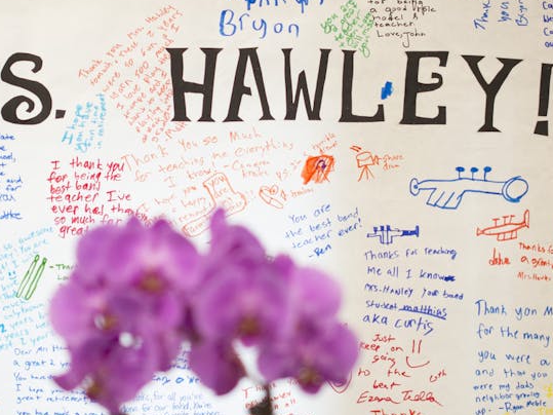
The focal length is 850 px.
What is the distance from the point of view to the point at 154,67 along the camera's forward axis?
2012mm

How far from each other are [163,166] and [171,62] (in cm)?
25

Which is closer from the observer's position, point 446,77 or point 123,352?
point 123,352

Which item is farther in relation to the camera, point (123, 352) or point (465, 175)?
point (465, 175)

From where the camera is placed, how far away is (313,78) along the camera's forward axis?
204cm

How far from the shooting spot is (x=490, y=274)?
2.05 meters

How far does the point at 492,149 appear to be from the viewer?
2.06 metres

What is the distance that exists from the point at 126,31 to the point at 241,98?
32 cm

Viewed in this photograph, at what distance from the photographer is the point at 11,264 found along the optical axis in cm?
198

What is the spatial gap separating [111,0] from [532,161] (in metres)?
1.07

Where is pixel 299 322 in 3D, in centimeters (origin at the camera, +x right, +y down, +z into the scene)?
(2, 9, 64)

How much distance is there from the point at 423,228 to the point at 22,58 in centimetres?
104

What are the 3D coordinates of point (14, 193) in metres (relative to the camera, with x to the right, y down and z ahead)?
(-0.62, -0.03, 1.99)

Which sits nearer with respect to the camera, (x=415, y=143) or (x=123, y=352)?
(x=123, y=352)

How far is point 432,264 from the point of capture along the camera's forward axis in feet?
6.71

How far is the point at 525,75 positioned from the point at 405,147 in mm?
335

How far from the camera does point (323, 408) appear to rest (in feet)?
6.66

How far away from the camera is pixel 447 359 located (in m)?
2.04

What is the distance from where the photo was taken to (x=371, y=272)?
6.68ft

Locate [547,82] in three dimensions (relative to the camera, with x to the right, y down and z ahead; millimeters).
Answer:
(642, -297, 2073)

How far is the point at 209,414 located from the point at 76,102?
2.65 feet
